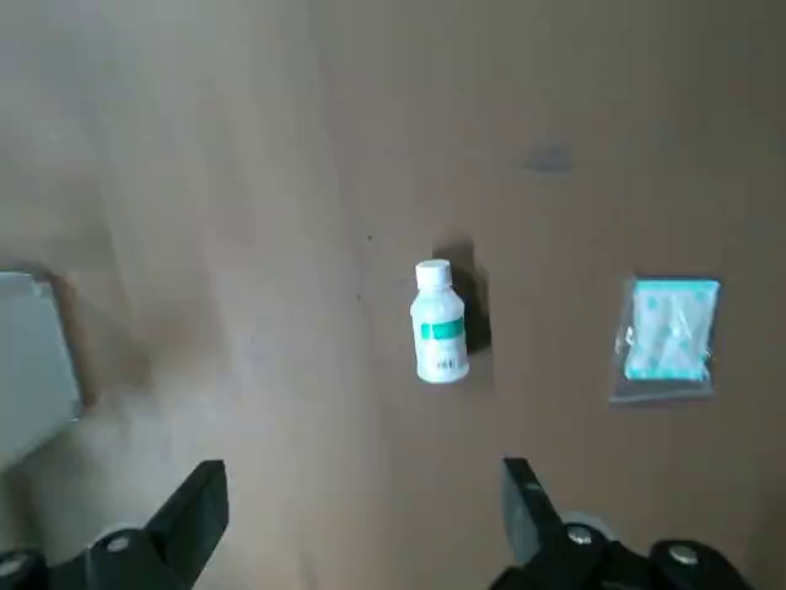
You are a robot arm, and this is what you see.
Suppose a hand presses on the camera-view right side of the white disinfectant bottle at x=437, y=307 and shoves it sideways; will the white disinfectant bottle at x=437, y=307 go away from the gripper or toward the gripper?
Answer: toward the gripper
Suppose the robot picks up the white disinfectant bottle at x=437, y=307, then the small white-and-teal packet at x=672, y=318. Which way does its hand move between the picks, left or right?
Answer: right
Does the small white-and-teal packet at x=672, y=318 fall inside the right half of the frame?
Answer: yes
